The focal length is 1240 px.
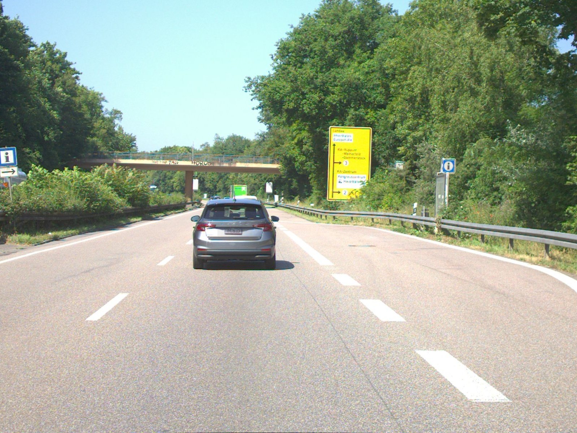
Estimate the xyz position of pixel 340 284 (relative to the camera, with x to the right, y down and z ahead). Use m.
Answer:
(0.89, 1.15, 21.20)

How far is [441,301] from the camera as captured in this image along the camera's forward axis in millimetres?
18010

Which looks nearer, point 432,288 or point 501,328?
point 501,328

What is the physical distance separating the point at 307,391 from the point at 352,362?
184 cm

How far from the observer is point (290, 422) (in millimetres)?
8346

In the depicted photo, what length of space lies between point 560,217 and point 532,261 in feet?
20.6

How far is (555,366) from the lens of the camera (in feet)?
37.4

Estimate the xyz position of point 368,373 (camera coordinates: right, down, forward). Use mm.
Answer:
(700, 1359, 10804)

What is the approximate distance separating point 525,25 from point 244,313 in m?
15.5

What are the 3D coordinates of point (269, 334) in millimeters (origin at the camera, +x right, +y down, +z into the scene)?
(-210, 1300, 13736)

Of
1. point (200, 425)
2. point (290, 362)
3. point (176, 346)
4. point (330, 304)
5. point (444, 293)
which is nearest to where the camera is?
point (200, 425)

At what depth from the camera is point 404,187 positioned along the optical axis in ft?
232

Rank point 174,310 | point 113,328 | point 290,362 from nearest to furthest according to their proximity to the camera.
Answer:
point 290,362
point 113,328
point 174,310

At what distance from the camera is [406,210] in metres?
63.2

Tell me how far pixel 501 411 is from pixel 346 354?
3163mm

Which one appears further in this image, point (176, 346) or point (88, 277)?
point (88, 277)

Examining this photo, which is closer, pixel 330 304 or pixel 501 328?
pixel 501 328

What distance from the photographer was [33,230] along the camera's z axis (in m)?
42.2

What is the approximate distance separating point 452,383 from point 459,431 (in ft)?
6.65

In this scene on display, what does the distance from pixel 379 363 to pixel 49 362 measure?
9.90 feet

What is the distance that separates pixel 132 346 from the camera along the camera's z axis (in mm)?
12575

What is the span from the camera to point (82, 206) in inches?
1917

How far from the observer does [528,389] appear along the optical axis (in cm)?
997
